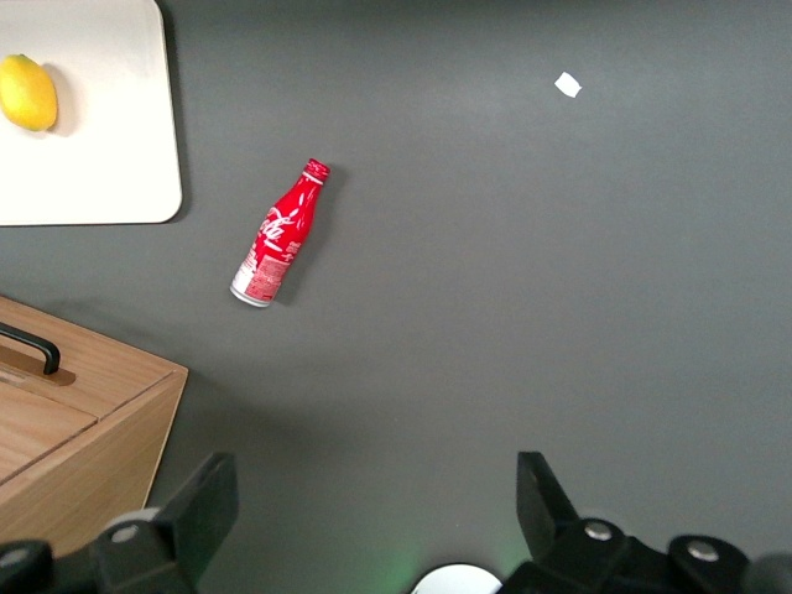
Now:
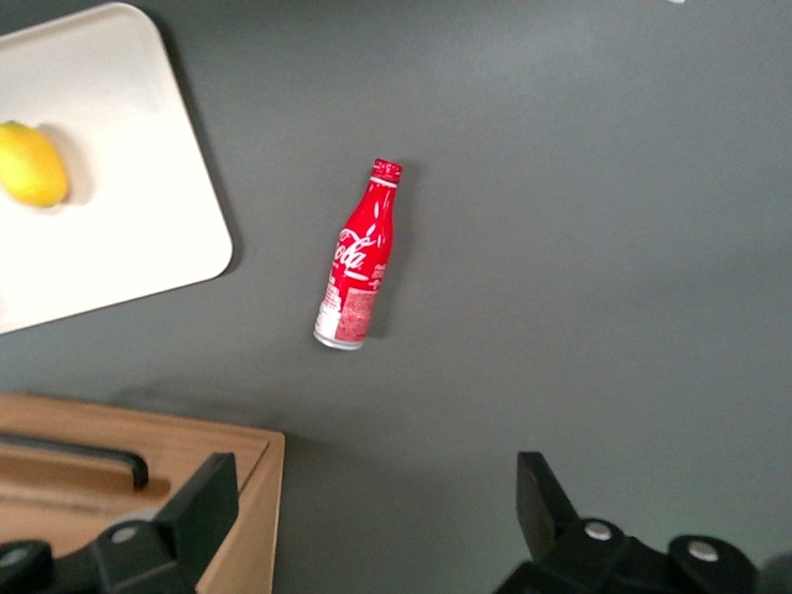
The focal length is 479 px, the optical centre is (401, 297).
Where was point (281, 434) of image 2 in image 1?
[186, 369]
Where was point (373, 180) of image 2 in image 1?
[304, 174]
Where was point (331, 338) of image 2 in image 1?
[242, 293]
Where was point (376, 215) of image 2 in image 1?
[300, 203]
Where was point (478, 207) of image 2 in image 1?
[387, 217]
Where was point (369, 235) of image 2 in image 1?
[290, 217]
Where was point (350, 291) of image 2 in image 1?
[265, 257]
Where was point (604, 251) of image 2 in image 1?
[481, 276]
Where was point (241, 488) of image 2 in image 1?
[135, 394]
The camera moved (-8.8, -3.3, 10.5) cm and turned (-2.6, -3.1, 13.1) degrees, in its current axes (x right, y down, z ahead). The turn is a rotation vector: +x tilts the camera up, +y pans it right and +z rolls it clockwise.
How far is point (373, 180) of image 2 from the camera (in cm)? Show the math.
In image 1: (304, 174)
Lens distortion: small
Without the rotation = (304, 174) rotated by (2.6, 3.1, -13.1) degrees = (302, 175)
Shift in x = 302 - 373 = -71 px
Pixels from centre = 302 - 401 = -99 px
Depth = (focal length · move right - pixels from centre · move ahead) / shift = (479 · (-8.8) - (-99) · 10.5) / (-71) = (-4215.2 - (-1039.5)) / (-71) = -3175.7 / (-71) = 44.7 cm
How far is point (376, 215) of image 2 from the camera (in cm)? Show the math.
In image 1: (300, 203)
Lens distortion: small
Without the rotation = (300, 203) rotated by (2.6, 3.1, -13.1) degrees = (305, 204)
Shift in x = 305 - 376 = -71 px
Pixels from centre = 305 - 401 = -96 px
Depth = (focal length · move right - pixels from centre · move ahead) / shift = (479 · (-8.8) - (-96) · 10.5) / (-71) = (-4215.2 - (-1008)) / (-71) = -3207.2 / (-71) = 45.2 cm
